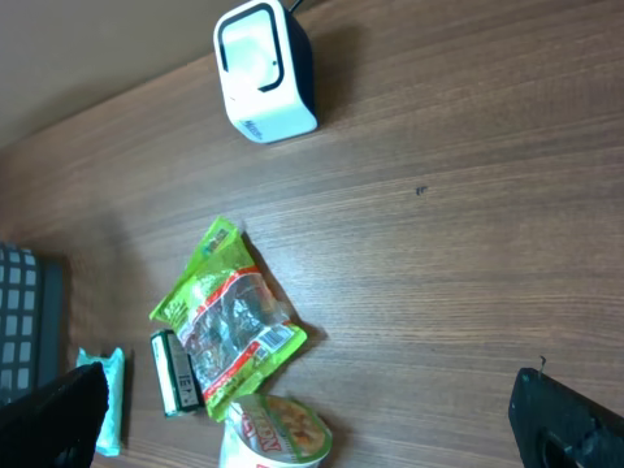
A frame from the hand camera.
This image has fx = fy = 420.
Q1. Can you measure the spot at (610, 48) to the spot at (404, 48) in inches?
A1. 6.9 in

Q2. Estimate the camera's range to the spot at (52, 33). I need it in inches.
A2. 21.0 in

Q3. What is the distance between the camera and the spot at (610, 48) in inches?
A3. 13.1 in

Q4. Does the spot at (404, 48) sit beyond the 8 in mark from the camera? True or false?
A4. true

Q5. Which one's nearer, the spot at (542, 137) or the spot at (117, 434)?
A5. the spot at (542, 137)

